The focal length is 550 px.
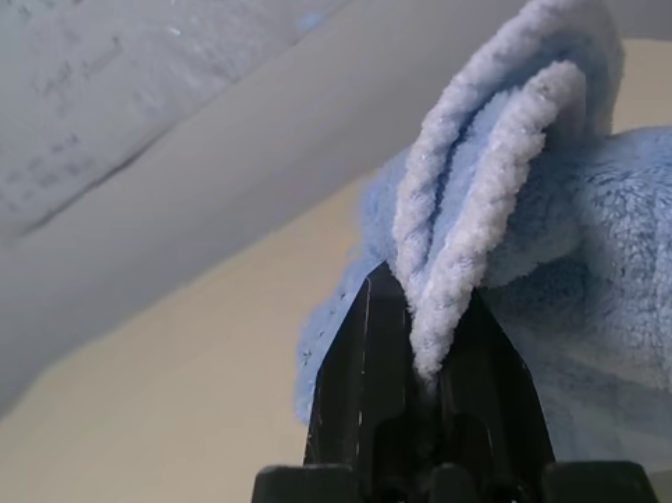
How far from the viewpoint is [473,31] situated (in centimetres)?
101.1

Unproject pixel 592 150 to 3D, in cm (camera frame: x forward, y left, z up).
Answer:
(11.5, -5.5, 2.2)

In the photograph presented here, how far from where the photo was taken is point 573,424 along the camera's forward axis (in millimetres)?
131

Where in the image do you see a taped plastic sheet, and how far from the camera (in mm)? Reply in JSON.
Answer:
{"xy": [128, 27], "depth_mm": 927}

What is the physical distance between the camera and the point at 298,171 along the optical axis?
41.38 inches

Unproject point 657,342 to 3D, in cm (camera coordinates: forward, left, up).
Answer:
(11.2, -6.8, -1.9)

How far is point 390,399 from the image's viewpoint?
3.21 inches

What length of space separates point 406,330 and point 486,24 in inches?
41.45

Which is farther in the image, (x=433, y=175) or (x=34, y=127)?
(x=34, y=127)

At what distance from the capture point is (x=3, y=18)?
2.915 ft

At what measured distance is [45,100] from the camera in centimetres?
94.2

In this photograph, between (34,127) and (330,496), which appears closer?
(330,496)

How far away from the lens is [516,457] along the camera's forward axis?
7.2cm

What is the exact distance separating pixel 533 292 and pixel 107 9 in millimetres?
990

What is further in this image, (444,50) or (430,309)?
(444,50)

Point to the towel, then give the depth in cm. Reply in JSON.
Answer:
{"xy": [572, 275], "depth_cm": 11.8}

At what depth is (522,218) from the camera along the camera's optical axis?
4.29 inches

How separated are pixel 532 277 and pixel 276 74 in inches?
36.87

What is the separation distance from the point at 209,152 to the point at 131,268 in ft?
0.908
